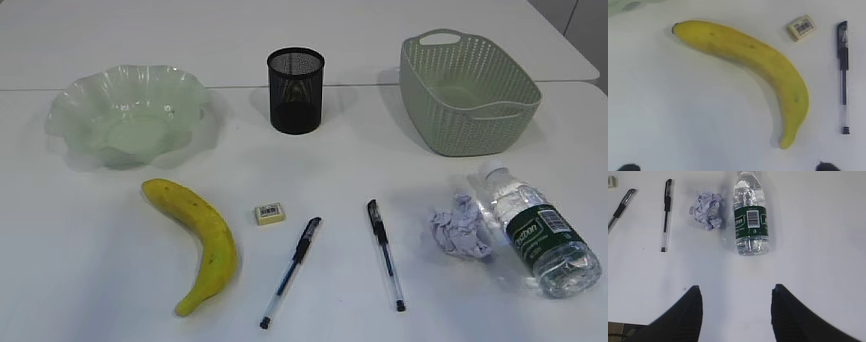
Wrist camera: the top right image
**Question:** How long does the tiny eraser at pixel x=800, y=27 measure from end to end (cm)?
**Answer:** 3.5 cm

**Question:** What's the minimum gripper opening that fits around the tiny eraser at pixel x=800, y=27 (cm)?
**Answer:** 2.5 cm

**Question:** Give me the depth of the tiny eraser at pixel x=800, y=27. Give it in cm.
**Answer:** 46.0 cm

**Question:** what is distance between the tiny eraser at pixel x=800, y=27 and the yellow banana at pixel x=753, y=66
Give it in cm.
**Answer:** 8.8 cm

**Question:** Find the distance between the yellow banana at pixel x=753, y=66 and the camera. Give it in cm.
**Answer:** 42.5 cm

